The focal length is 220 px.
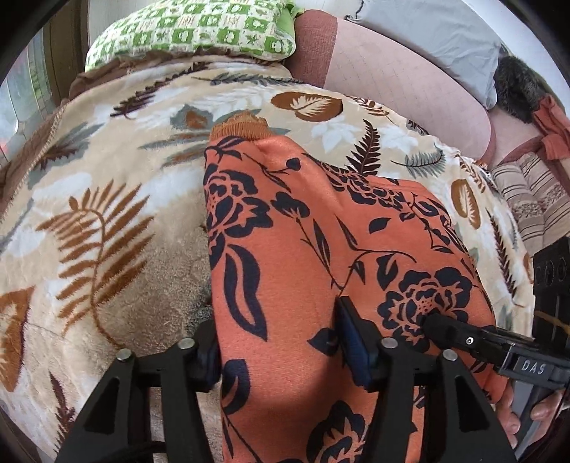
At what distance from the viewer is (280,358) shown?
2.99 inches

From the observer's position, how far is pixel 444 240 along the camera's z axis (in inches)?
5.84

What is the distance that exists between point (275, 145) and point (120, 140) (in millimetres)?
213

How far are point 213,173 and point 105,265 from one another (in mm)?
107

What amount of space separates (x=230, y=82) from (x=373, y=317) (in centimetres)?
40.4

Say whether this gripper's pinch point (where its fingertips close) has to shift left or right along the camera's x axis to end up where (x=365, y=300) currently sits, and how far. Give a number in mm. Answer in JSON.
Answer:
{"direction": "right", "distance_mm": 51}

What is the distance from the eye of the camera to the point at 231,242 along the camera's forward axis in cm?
9.7

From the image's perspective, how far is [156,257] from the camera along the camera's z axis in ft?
0.465

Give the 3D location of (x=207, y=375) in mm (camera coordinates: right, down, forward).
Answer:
(-29, 48, 67)

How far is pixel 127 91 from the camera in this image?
23.5cm

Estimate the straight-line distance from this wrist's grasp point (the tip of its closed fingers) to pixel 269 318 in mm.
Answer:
49

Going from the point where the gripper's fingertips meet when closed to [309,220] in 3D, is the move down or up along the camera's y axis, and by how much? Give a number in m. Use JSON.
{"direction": "up", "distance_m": 0.049}

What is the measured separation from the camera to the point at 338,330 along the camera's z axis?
0.318 ft

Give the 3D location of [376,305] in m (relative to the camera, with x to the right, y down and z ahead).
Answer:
(0.059, 0.038, 0.127)

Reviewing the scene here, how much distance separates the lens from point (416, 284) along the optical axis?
0.132 meters

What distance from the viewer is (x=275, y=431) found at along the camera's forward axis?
0.064 metres

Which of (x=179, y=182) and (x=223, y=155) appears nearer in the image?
(x=223, y=155)

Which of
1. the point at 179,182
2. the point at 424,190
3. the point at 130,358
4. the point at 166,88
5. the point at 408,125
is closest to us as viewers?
the point at 130,358

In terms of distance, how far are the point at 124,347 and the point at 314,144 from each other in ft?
0.968

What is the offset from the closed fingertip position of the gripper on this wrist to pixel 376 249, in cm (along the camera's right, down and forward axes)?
(6.8, -3.1, 2.0)

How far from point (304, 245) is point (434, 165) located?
41.0 cm

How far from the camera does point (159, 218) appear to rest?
0.159 m

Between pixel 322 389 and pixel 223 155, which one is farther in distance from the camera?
pixel 223 155

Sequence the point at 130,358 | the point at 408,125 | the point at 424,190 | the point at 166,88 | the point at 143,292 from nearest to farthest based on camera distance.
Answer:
1. the point at 130,358
2. the point at 143,292
3. the point at 424,190
4. the point at 166,88
5. the point at 408,125

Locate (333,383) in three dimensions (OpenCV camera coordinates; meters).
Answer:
(0.022, 0.061, 0.080)

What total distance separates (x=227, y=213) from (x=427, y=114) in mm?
645
